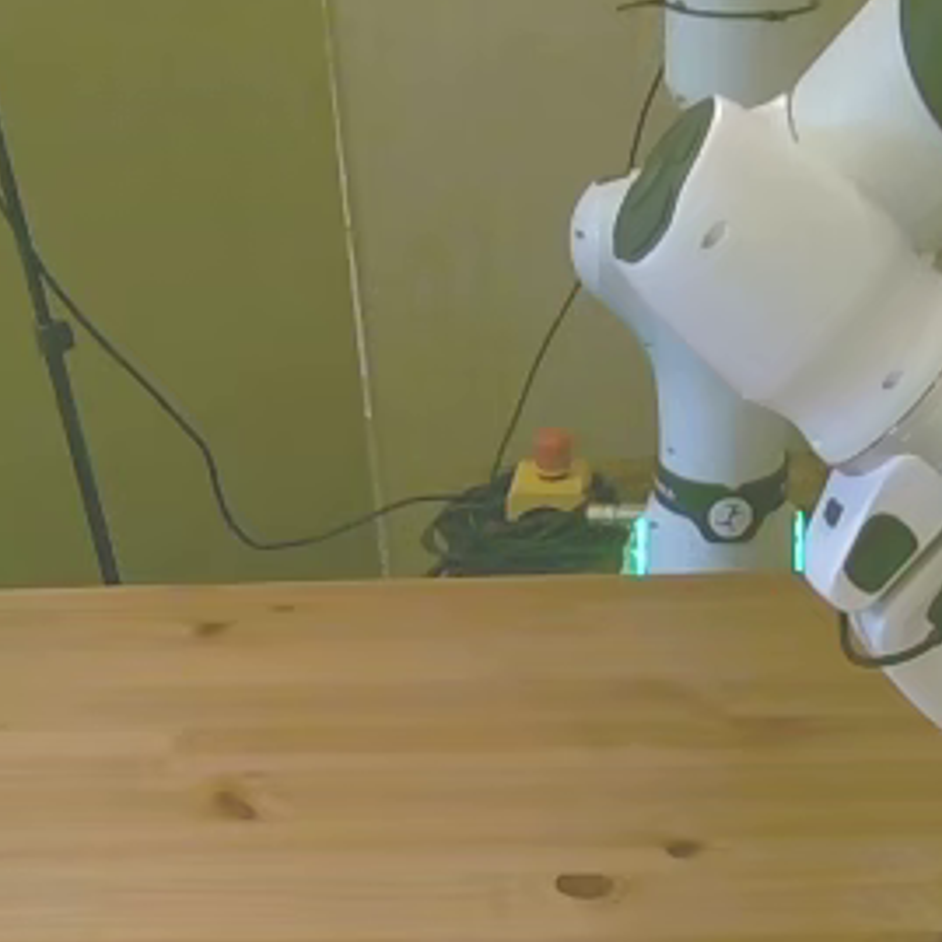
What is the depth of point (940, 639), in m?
0.580
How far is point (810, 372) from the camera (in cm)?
52.3
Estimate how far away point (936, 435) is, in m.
0.525
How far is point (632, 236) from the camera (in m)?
0.527
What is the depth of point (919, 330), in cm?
51.8
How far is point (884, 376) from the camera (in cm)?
52.1
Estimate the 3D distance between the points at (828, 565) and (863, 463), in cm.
4.7
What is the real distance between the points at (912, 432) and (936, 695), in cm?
11.8
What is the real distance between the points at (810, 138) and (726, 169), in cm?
7.4
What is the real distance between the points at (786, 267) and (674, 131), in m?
0.076
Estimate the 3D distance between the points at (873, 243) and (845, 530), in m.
0.113
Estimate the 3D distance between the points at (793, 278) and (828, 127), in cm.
8.5
